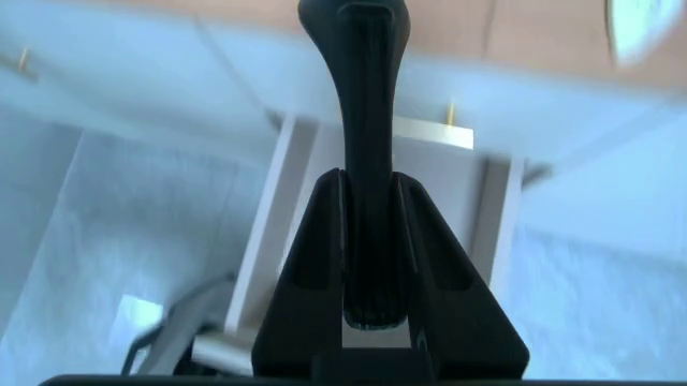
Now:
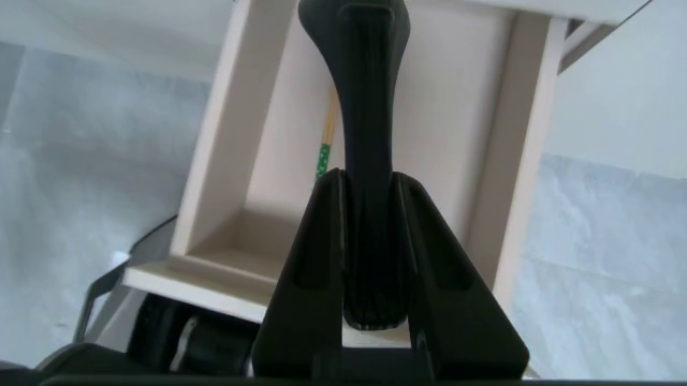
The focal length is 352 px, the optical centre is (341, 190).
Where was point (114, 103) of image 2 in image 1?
[155, 175]
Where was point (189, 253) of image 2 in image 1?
[242, 324]
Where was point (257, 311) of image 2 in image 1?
hidden
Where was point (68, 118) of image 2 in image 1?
[114, 188]
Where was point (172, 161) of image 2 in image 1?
[203, 227]
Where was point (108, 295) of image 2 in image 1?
[149, 348]
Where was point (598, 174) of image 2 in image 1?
[579, 245]
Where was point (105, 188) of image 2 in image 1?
[142, 250]
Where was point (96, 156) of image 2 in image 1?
[136, 221]
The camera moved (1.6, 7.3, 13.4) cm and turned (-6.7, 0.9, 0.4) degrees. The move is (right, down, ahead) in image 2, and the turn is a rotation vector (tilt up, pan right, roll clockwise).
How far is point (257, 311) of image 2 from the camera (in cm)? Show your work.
In image 1: hidden, so can't triangulate
Depth ≈ 33.9 cm
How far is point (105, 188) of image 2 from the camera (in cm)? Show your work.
In image 1: (142, 250)
Lens distortion: small
Corrected for the turn = (142, 250) rotated by (6.7, -0.9, -0.4) degrees = (138, 210)
Shift in x = 138 - 105 = 33 px
Pixels from centre = 138 - 341 = -203 px
Depth = (focal length × move right - pixels from centre × move ahead) / shift = (352 × 1.6 - (-203) × 13.4) / 33 = (563.2 - (-2720.2)) / 33 = 3283.4 / 33 = 99.5 cm
